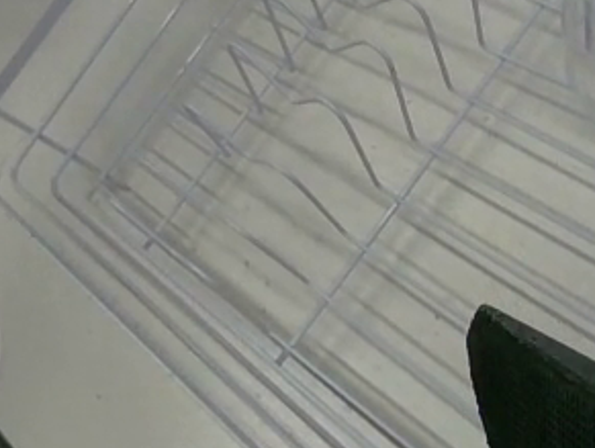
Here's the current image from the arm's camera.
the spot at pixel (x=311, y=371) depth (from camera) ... 41.2 cm
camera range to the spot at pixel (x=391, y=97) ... 44.4 cm
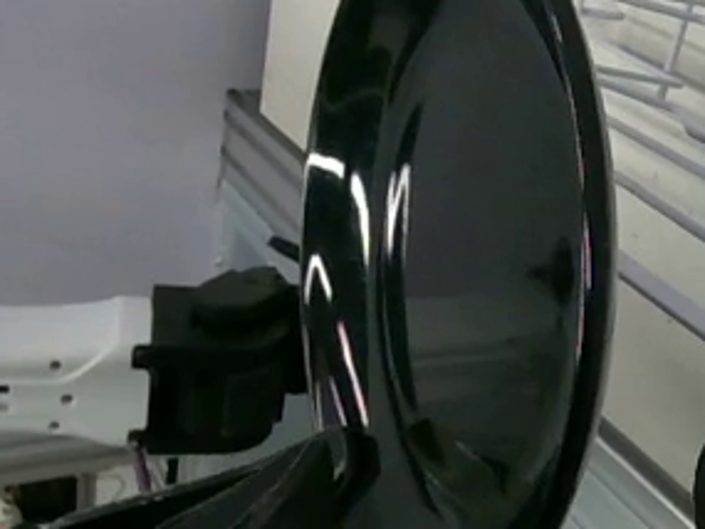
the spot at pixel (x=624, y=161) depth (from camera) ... 40.4 cm
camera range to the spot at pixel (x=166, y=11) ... 74.1 cm
